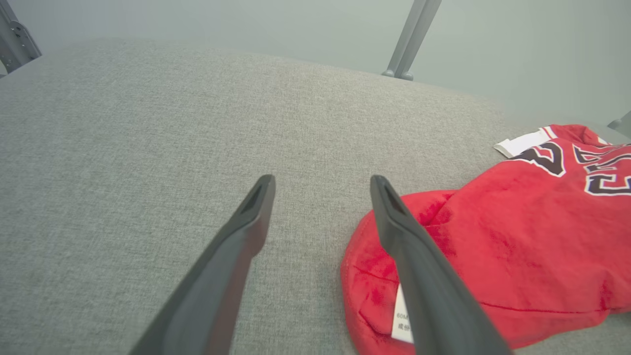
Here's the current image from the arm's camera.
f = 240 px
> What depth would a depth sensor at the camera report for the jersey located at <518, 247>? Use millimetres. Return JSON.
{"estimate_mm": 150}
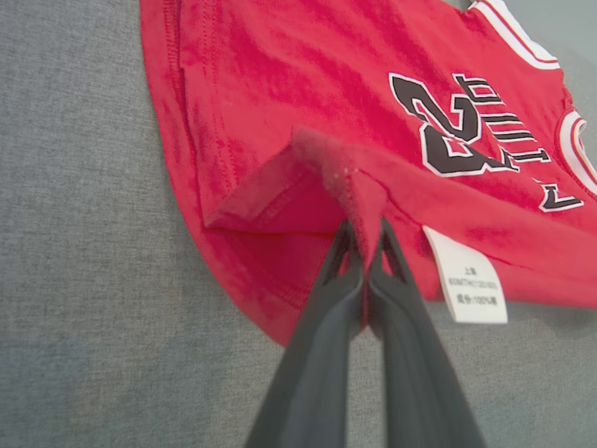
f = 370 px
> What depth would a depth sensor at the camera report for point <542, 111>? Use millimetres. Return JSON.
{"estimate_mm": 322}
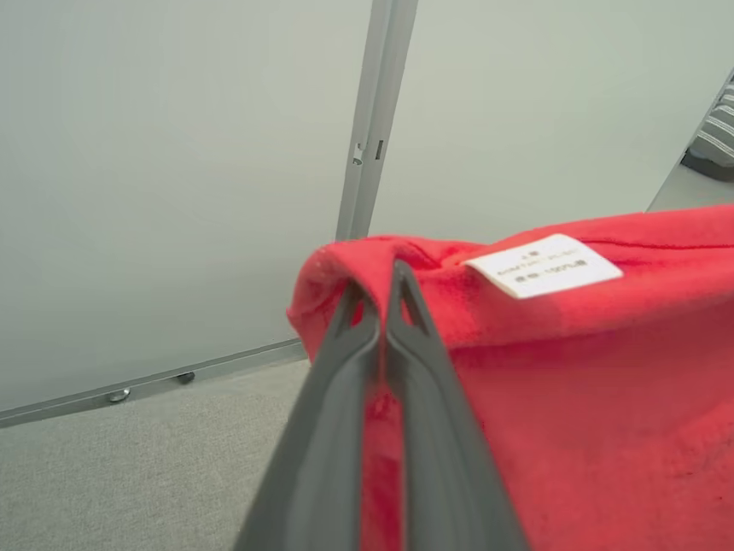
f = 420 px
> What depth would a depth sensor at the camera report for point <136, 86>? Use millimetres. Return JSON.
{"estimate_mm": 374}
